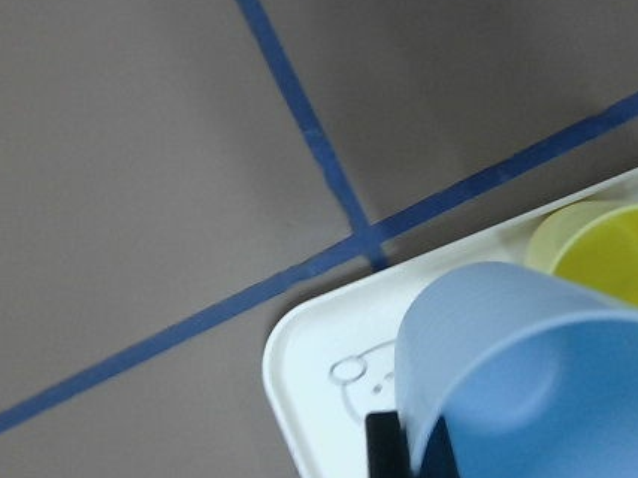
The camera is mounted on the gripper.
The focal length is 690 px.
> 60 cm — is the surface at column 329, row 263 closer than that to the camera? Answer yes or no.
Yes.
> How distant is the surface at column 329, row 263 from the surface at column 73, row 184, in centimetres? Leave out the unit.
12.9
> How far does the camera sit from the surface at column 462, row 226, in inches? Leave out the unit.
12.8
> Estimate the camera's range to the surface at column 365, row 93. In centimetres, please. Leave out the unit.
31.8
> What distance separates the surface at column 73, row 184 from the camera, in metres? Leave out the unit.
0.339
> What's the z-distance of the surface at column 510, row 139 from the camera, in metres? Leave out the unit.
0.315
